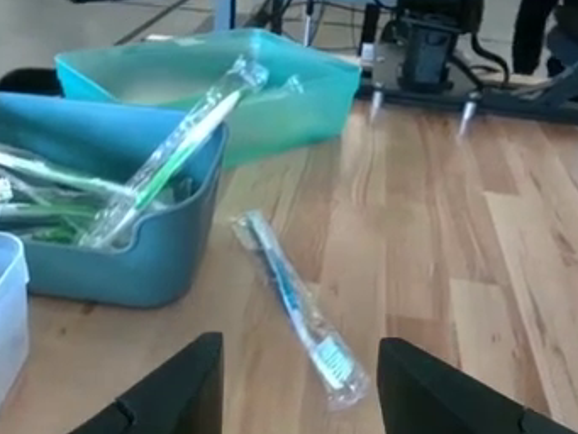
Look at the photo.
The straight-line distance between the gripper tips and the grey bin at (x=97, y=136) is 34.9 centimetres.
